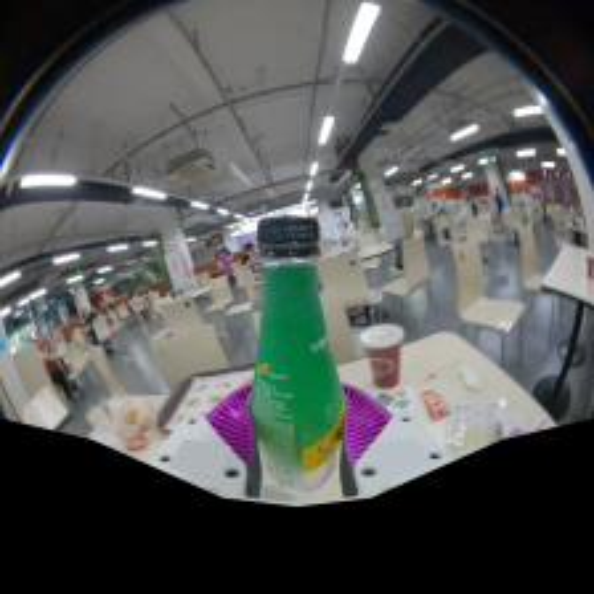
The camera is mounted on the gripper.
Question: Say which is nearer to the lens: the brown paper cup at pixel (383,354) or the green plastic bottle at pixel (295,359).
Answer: green plastic bottle

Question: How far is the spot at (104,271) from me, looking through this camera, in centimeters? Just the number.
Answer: 589.1

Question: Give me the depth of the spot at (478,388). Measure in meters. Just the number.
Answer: 0.329

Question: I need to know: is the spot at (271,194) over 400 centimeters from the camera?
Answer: yes

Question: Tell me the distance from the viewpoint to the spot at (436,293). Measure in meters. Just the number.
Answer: 2.757

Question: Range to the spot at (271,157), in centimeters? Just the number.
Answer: 513.9

